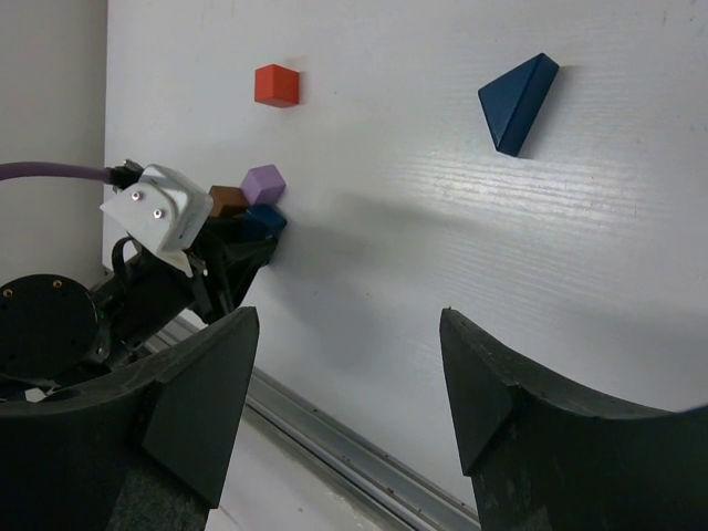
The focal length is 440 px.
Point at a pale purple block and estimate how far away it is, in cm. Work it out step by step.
Location: (263, 185)
Opposite edges: (241, 185), (284, 185)
Size in the image = 284 − 241 = 43 px
Physical size ≈ 4.4 cm
Depth = focal length × physical size ÷ size in the image = 440 × 4.4 ÷ 43 = 45.0 cm
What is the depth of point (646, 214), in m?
0.230
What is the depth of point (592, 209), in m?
0.247
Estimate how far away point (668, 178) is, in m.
0.223
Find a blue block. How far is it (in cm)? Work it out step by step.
Location: (512, 100)
Opposite edges: (486, 86), (538, 110)
Size in the image = √((538 − 486)² + (110 − 86)²) = 57 px
Physical size ≈ 3.5 cm
Depth = focal length × physical size ÷ size in the image = 440 × 3.5 ÷ 57 = 27.0 cm
